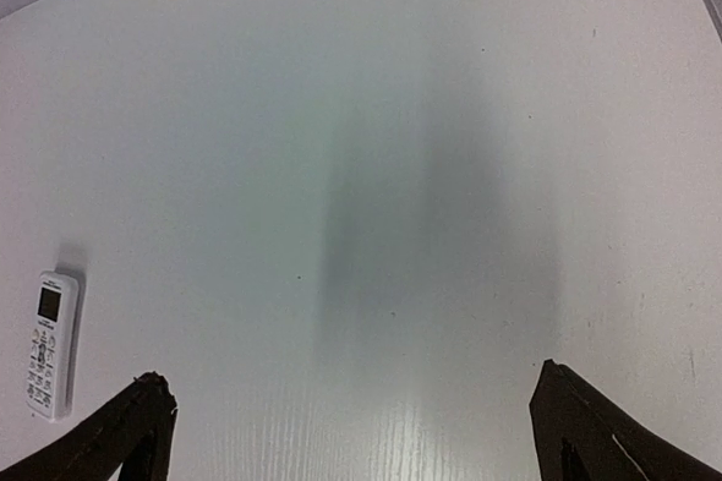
- required lateral move for the white remote control: Left.
